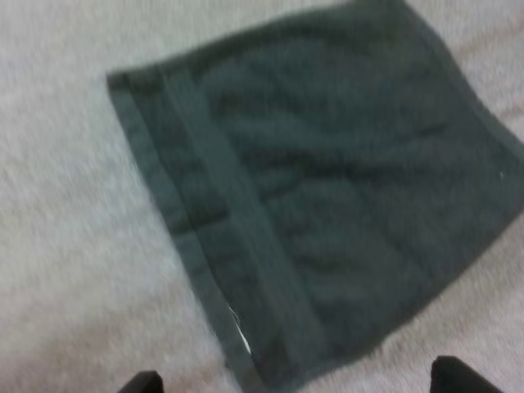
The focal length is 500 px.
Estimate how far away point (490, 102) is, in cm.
42.3
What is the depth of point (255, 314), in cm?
34.6
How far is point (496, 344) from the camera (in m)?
0.362
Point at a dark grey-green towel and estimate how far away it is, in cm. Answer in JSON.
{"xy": [330, 173], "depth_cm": 38.5}
